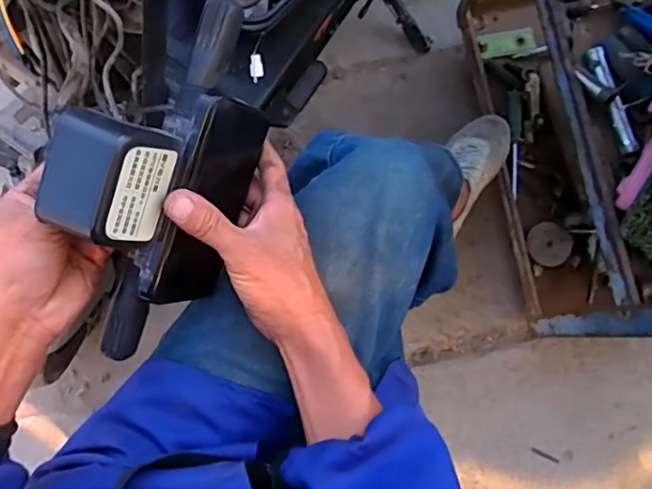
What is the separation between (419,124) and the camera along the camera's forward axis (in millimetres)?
1113

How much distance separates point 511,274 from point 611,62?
1.425 ft

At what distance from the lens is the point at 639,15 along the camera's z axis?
720 millimetres

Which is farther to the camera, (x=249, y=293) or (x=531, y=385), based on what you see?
(x=531, y=385)

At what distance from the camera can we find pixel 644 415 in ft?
3.19

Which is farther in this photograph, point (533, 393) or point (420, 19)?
point (420, 19)

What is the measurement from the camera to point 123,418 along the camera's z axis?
427mm

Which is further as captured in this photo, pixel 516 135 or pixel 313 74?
pixel 516 135

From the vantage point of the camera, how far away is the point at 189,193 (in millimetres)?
355

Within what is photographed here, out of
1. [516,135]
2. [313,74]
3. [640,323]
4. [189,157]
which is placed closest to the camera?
[189,157]

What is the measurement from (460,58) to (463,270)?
0.43 m

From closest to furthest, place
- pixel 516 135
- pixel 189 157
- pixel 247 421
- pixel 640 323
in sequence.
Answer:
pixel 189 157 → pixel 247 421 → pixel 640 323 → pixel 516 135

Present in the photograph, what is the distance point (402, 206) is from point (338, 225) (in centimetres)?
5.3

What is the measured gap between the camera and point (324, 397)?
36.2 centimetres

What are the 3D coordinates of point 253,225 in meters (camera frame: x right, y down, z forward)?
(-0.052, -0.014, 0.383)

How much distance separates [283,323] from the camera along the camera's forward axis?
368mm

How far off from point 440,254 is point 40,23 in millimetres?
379

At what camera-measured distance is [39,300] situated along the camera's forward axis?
349 mm

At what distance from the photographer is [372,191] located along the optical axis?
0.44 metres

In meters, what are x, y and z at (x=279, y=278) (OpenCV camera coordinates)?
(-0.032, 0.023, 0.366)

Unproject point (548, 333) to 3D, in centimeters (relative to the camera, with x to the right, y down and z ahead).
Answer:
(34.7, 14.0, 86.7)

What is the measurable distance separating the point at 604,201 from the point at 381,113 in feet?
1.82

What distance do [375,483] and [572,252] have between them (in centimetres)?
73.3
